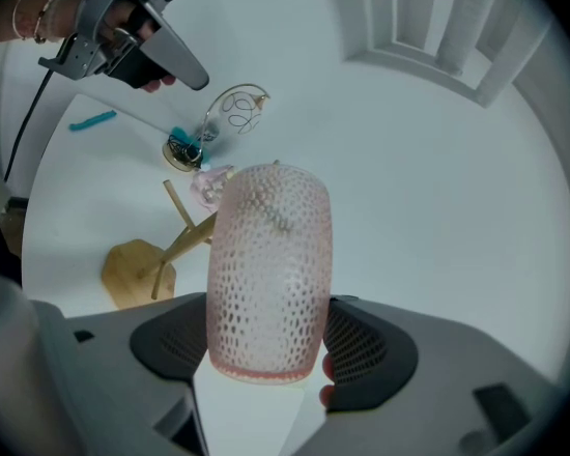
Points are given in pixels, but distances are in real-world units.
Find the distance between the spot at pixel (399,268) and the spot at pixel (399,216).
15.9cm

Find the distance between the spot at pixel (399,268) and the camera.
42.4cm

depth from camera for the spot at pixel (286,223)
7.4cm

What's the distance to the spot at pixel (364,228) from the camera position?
46.1cm

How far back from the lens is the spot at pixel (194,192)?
50.0cm

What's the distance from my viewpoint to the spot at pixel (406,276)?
41.6cm

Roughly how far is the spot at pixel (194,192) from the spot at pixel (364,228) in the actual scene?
58.8cm

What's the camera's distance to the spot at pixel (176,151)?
45.2cm

